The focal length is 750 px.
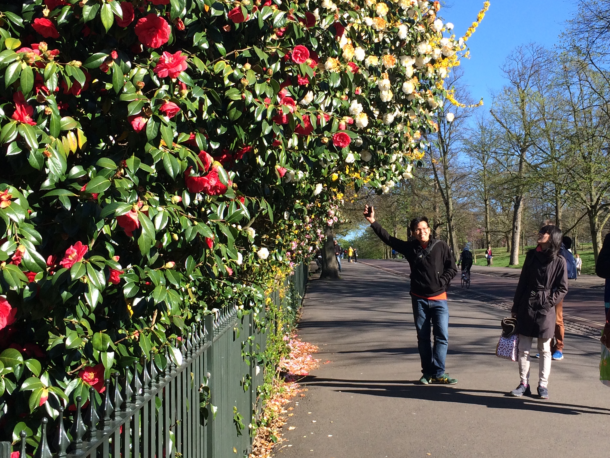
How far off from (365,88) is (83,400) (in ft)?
8.61

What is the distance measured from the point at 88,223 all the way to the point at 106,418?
576 millimetres

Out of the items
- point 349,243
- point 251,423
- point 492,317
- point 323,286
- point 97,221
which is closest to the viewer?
point 97,221

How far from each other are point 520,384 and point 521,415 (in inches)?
28.9

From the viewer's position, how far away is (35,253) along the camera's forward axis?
2.23 meters

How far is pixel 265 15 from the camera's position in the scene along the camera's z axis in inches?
115

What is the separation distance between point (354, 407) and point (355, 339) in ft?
16.4

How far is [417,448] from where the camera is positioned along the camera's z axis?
599 centimetres

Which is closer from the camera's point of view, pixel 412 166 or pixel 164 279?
pixel 164 279

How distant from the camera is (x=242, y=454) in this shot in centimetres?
537

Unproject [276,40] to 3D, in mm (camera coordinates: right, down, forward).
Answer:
(-120, -797, 3136)

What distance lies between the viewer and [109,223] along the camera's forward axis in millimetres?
2332

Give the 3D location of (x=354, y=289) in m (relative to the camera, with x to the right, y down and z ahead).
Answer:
(1.70, 2.05, 25.55)

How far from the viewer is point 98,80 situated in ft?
8.72

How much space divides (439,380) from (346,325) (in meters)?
6.14

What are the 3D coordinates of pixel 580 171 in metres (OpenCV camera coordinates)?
(12.34, -2.56, 32.71)

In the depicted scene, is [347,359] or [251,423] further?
[347,359]

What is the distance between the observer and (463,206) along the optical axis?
55856mm

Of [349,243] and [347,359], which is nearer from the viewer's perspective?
[347,359]

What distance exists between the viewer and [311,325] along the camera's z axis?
14.7 metres

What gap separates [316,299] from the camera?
21530 millimetres

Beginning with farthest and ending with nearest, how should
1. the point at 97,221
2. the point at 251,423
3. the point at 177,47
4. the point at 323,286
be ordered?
the point at 323,286 > the point at 251,423 > the point at 177,47 > the point at 97,221

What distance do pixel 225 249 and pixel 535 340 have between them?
6711mm
